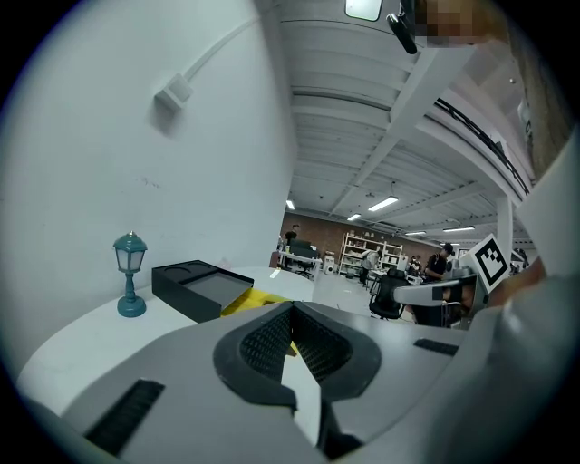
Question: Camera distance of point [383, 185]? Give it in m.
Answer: 2.69 m.

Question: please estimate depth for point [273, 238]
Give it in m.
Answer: 1.84 m.

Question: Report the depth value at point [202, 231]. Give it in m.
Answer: 0.54 m.

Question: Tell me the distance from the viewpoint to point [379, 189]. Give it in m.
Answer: 2.95 m.

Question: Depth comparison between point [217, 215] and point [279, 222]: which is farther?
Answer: Point [279, 222].

